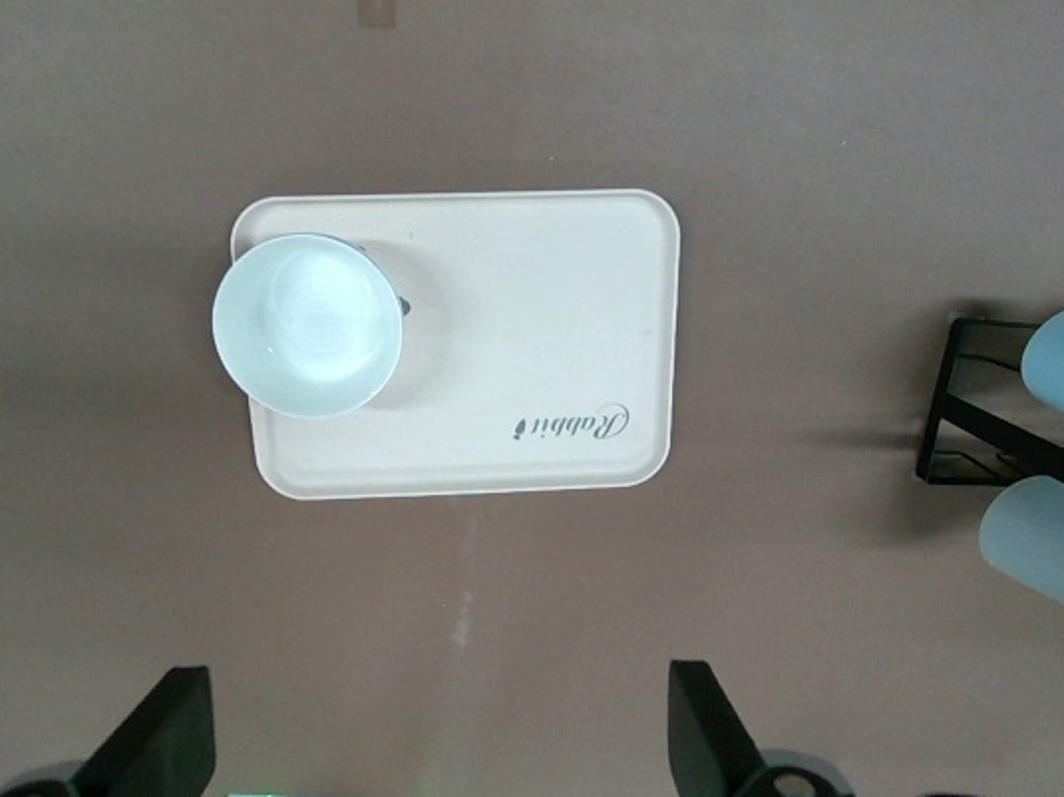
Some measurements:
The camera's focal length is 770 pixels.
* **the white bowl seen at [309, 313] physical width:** 118 millimetres.
